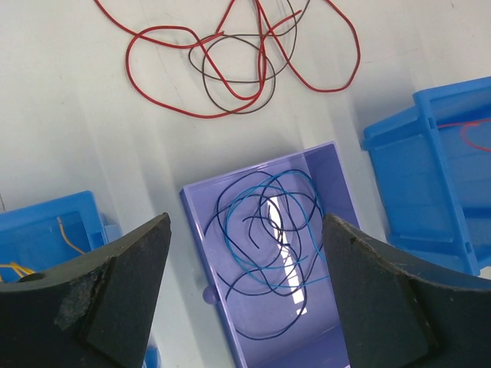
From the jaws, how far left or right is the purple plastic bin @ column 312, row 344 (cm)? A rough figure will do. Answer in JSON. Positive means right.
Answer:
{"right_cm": 8}
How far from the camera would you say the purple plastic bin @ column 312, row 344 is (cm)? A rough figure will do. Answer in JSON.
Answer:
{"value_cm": 36}
